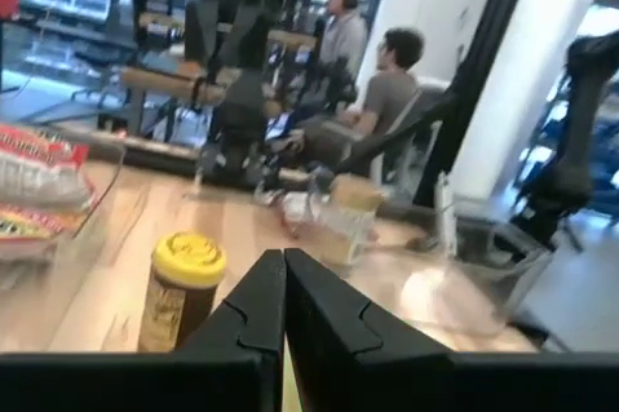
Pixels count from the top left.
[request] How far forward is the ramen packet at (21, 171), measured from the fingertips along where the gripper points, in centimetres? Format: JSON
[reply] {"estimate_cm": 28.0}
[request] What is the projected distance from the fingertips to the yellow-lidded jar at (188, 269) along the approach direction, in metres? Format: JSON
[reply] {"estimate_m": 0.134}
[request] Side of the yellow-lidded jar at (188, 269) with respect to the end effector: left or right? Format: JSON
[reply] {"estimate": "left"}
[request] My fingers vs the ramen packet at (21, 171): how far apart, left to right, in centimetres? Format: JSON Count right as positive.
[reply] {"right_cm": -22.7}
